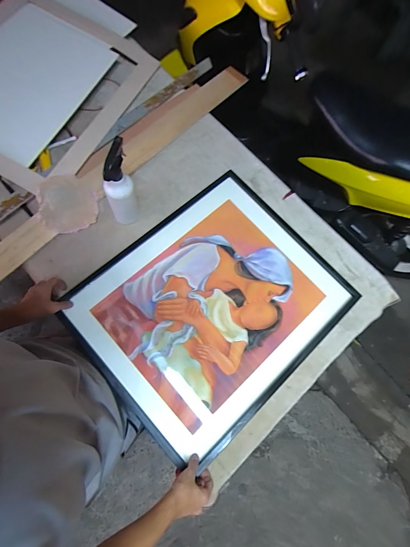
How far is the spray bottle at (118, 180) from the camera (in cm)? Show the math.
Opposite edges: (114, 138), (134, 222)
True size ≈ 20.4 cm
Size in pixels = √((134 - 114)² + (222 - 138)²) = 86 px
Focal length ≈ 280 px
Distance = focal length · true size / size in pixels = 280 · 20.4 / 86 = 66.4 cm
